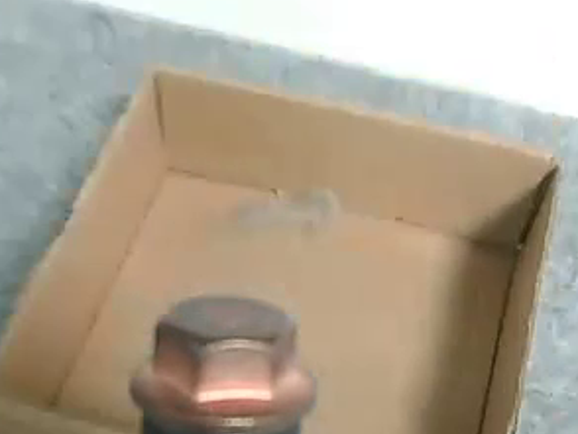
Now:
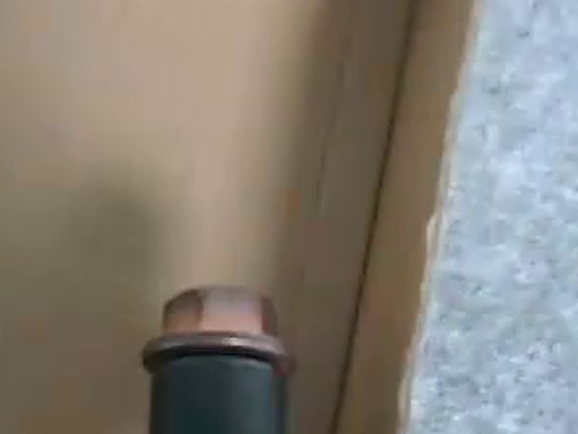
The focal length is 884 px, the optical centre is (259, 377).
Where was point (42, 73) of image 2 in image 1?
[327, 286]
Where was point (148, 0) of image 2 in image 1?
[380, 259]
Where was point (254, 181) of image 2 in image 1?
[432, 340]
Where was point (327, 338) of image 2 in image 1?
[471, 414]
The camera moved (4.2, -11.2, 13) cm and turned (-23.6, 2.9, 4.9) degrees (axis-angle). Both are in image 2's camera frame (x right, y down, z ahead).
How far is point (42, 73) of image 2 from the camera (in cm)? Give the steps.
Same point in image 1: (327, 286)
Lens distortion: small
Without the rotation = (327, 286) rotated by (23.6, -2.9, -4.9) degrees = (262, -126)
Parallax in x = 262 − 42 = 220 px
Pixels from centre = 262 − 259 = 3 px
Depth = (focal length × move right − pixels from centre × move ahead) / parallax = (884 × 4.2 − 3 × 13) / 220 = (3712.8 − 39) / 220 = 3673.8 / 220 = 16.7 cm
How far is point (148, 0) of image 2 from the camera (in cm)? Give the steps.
Same point in image 1: (380, 259)
Lens distortion: small
Without the rotation = (380, 259) rotated by (23.6, -2.9, -4.9) degrees = (320, -166)
Parallax in x = 320 − 148 = 172 px
Pixels from centre = 320 − 259 = 61 px
Depth = (focal length × move right − pixels from centre × move ahead) / parallax = (884 × 4.2 − 61 × 13) / 172 = (3712.8 − 793) / 172 = 2919.8 / 172 = 17.0 cm
